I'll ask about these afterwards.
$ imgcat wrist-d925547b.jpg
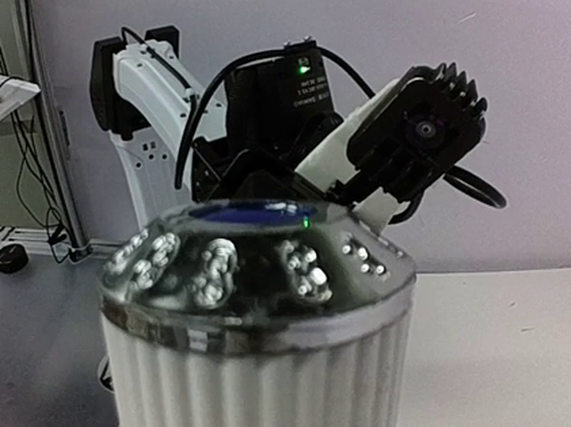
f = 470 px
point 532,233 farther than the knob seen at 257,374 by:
0.759 m.
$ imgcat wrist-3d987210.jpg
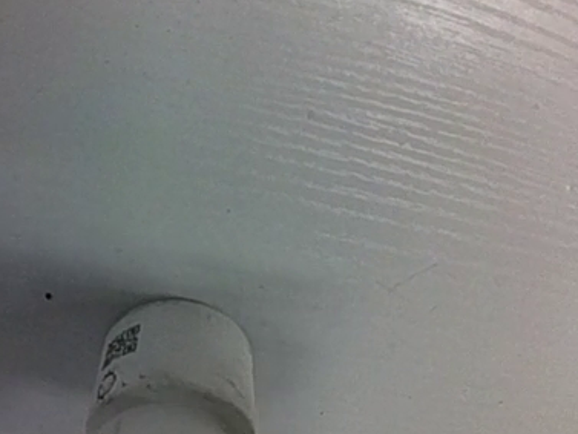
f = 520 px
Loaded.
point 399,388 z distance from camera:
0.144 m.
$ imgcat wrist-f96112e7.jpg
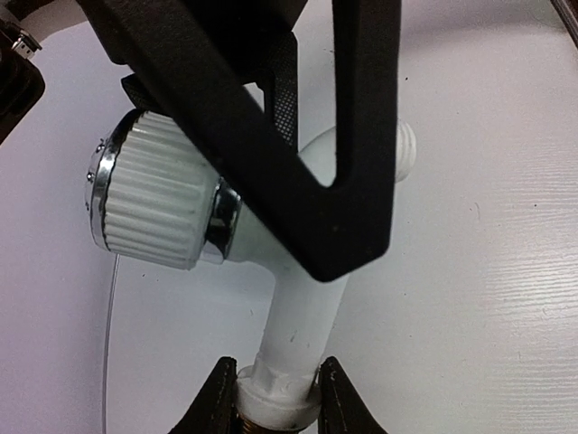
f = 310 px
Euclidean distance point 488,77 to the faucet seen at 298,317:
0.309 m.
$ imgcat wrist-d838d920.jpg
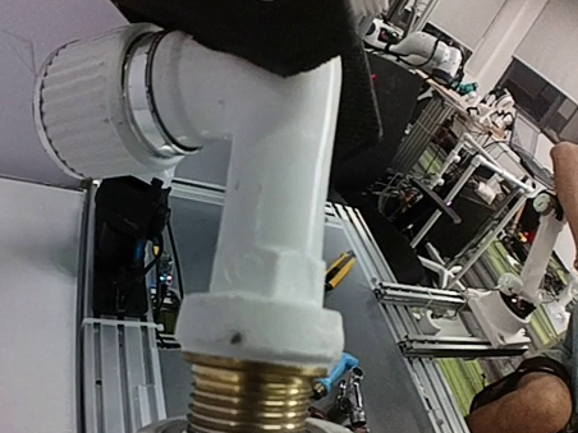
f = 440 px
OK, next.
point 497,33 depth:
4.970 m.
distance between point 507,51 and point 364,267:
5.431 m.
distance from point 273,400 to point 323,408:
0.518 m.
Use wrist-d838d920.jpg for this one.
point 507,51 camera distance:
4.960 m.
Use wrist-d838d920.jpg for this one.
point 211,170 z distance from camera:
0.747 m.
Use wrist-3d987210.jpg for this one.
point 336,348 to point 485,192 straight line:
0.055 m.
